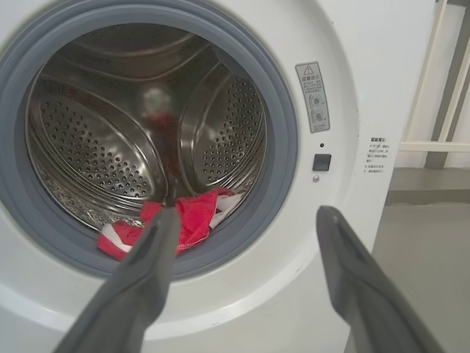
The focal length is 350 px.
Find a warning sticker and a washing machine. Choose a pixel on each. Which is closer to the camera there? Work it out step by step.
Warning sticker: pixel (307, 70), depth ≈ 39.2 cm
Washing machine: pixel (71, 67), depth ≈ 66.5 cm
Comparison: 39.2 < 66.5
Closer to the camera: warning sticker
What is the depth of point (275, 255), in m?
0.485
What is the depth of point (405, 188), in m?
1.549
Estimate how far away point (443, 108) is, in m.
1.701
